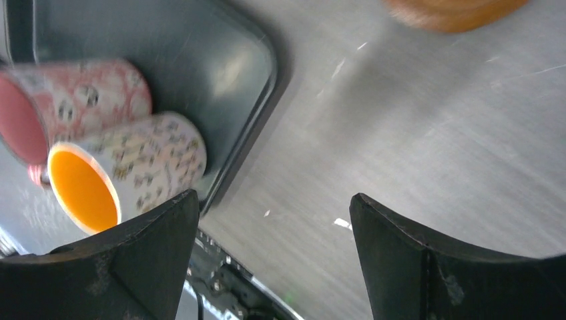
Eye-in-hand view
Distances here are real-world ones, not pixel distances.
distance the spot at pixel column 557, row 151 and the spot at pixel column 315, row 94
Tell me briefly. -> About 0.175 m apart.
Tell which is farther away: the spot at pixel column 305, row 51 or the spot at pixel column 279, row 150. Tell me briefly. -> The spot at pixel column 279, row 150.
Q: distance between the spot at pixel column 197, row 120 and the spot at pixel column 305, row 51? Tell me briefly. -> Somewhere around 0.140 m.
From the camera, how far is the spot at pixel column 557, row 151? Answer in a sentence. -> Its depth is about 0.194 m.
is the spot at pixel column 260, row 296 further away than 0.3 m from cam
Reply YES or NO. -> YES
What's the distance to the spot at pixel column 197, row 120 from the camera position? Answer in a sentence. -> The camera is 0.313 m from the spot at pixel column 197, row 120.
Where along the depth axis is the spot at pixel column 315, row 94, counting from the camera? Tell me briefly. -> Approximately 0.250 m.
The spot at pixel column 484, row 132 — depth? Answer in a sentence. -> That's 0.208 m.
